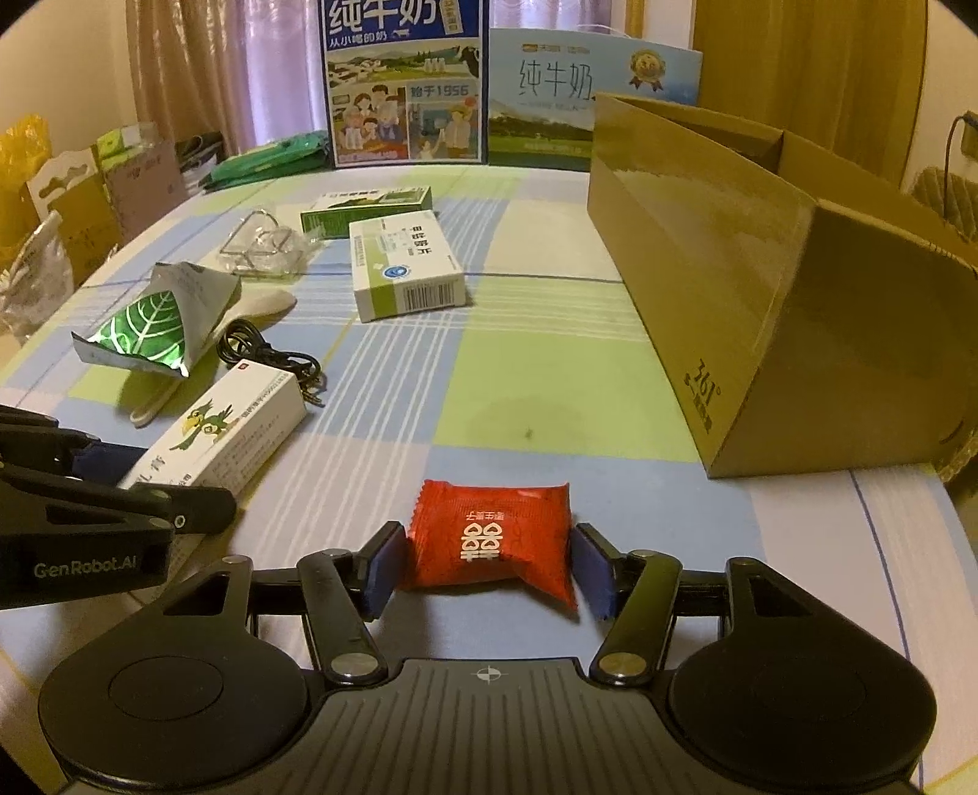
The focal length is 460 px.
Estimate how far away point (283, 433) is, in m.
0.21
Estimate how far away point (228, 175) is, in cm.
54.2
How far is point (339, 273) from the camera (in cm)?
33.6
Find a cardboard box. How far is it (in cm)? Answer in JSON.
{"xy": [806, 304], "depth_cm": 12.6}
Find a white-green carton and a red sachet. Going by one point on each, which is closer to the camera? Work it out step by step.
White-green carton: at (405, 269), depth ≈ 28.5 cm
Red sachet: at (470, 534), depth ≈ 13.2 cm
Compare the depths: 13.2 < 28.5
Answer: red sachet
